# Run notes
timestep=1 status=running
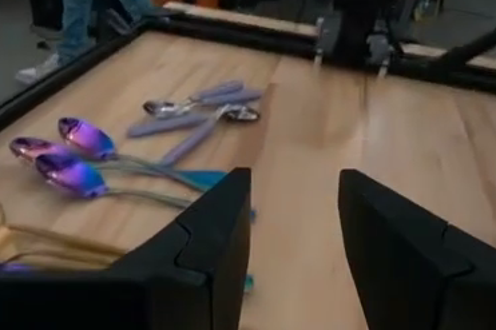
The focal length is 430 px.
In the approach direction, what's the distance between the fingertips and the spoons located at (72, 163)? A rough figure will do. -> 26 centimetres.
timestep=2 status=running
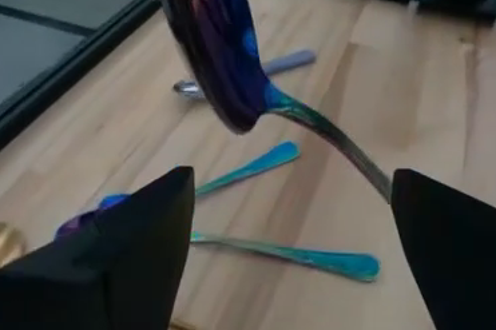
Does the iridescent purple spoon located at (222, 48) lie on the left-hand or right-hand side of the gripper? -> Left.
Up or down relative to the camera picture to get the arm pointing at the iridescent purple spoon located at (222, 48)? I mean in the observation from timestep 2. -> Up.
